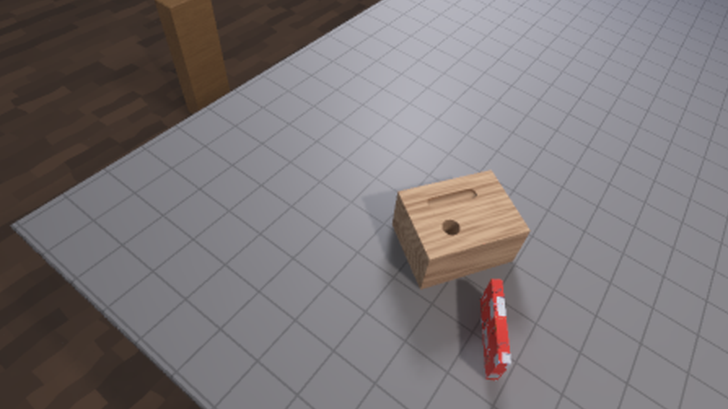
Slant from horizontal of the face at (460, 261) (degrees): 90
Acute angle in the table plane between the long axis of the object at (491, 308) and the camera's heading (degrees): 2
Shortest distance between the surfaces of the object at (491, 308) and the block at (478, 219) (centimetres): 3.2
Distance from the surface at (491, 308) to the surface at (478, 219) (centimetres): 9.7
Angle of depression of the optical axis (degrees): 53
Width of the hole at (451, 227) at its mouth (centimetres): 2.0
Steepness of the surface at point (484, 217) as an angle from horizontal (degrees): 0
